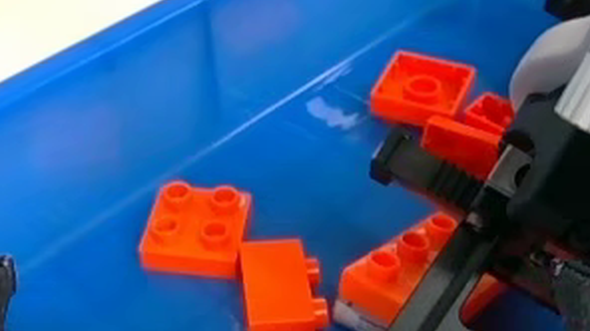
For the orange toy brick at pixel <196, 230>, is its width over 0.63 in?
Yes.
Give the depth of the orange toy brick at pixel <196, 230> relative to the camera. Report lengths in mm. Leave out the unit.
239
